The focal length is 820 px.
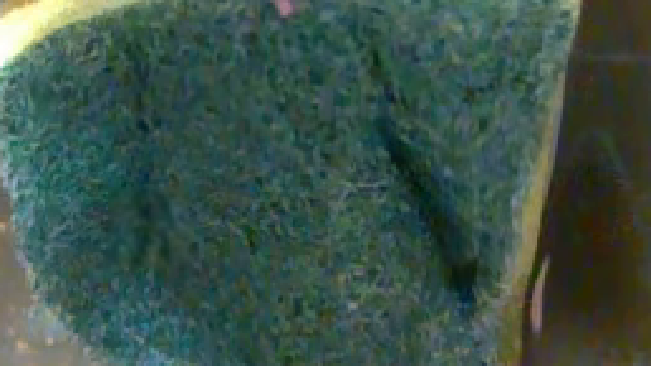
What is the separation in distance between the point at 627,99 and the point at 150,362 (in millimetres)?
59

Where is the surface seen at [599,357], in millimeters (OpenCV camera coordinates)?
(34, 21, 108)

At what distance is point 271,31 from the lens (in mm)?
69

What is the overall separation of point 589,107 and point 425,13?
3.5 centimetres

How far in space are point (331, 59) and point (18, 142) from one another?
0.099 feet

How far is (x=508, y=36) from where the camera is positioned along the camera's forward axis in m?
0.07

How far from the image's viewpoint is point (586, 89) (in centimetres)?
9.4

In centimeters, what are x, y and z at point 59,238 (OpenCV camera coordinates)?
(-2.5, 0.5, 7.7)

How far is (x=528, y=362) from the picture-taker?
10.8 cm

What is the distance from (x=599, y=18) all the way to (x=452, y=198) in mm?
31

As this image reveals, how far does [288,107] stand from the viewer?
0.236 ft

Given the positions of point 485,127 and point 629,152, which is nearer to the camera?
point 485,127

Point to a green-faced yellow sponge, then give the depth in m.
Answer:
(271, 203), 0.075 m

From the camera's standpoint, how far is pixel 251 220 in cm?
7.6

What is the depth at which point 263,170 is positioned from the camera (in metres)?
0.07

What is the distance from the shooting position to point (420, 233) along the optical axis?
7.9 cm

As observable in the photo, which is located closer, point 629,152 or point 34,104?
point 34,104
